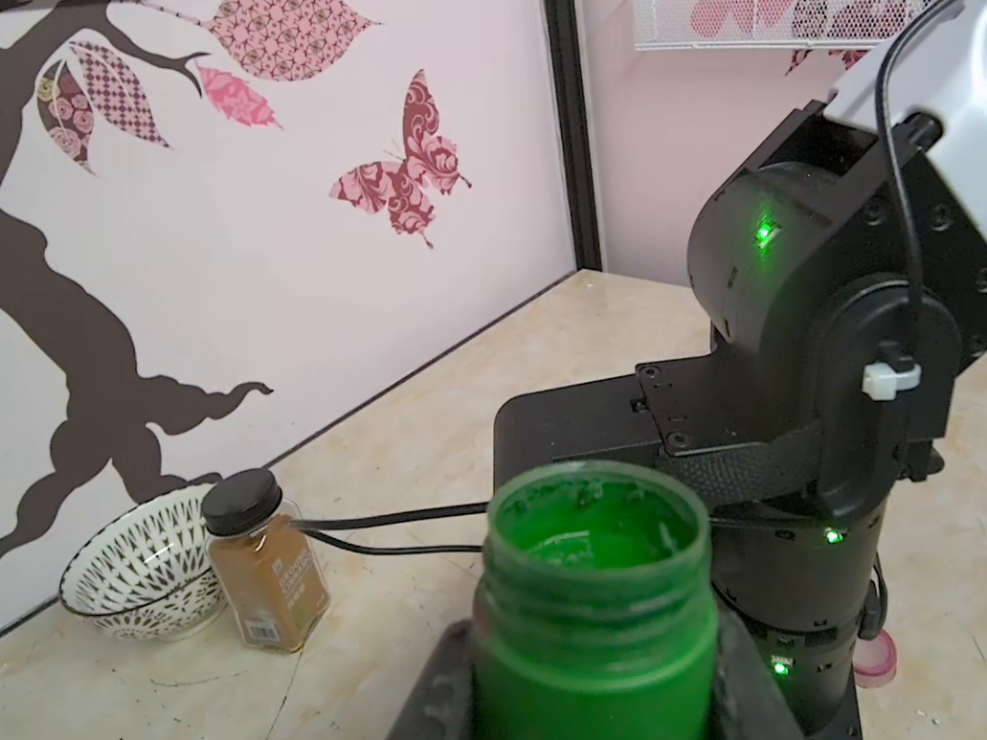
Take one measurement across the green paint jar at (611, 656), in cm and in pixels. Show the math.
True size ≈ 2.9 cm
Opposite edges: (477, 656), (713, 656)
Size in pixels = 713 - 477 = 236 px
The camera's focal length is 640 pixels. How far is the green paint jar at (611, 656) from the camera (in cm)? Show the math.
Depth = focal length × true size / size in pixels = 640 × 2.9 / 236 = 7.9 cm
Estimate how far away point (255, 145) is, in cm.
59.9
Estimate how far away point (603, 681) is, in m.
0.074
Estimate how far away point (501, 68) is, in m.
0.824
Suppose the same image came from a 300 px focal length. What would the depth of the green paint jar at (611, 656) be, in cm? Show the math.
Depth = focal length × true size / size in pixels = 300 × 2.9 / 236 = 3.7 cm
